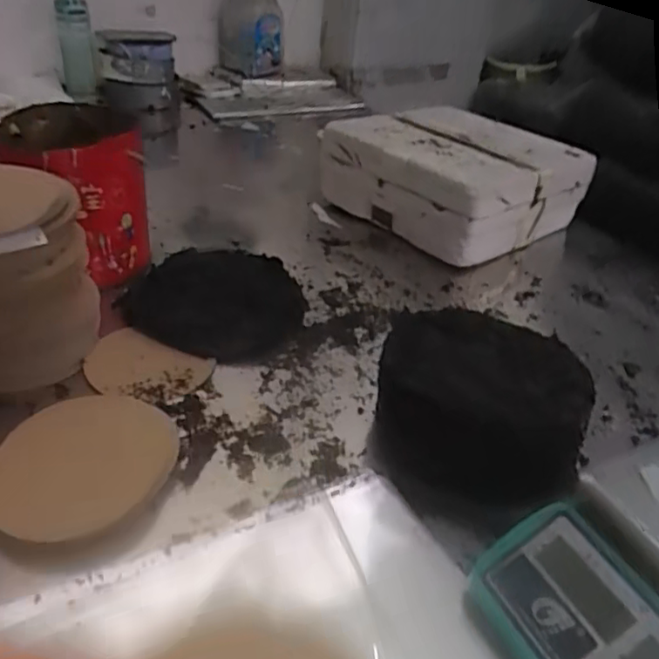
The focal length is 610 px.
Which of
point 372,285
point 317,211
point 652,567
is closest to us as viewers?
point 652,567

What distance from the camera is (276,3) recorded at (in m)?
1.441

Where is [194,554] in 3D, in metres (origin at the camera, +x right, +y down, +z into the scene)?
(-0.106, 0.177, 0.481)

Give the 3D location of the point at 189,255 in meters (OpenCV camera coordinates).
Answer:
(-0.186, -0.098, 0.812)

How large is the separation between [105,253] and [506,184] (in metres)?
0.538

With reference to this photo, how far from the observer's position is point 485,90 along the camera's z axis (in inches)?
69.40

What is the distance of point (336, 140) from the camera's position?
37.65 inches

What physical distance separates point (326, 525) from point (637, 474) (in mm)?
248

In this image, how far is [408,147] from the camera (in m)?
0.911

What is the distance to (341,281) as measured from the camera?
83.1 cm

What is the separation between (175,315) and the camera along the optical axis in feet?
2.479

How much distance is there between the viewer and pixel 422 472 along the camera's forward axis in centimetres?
55.4

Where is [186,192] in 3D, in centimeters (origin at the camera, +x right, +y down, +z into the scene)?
(-26.6, -25.6, 114.0)

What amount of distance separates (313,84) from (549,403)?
1.263 m

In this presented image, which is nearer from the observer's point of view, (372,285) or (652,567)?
(652,567)

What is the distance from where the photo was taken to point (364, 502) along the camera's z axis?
534mm

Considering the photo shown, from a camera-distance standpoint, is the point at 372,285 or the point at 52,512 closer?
the point at 52,512

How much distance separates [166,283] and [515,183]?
498mm

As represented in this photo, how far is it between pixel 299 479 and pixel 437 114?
79.6cm

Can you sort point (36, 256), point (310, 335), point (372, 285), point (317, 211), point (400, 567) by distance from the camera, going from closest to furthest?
point (400, 567)
point (36, 256)
point (310, 335)
point (372, 285)
point (317, 211)

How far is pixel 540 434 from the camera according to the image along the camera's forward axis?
1.714 ft

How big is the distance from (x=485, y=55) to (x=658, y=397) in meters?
1.326
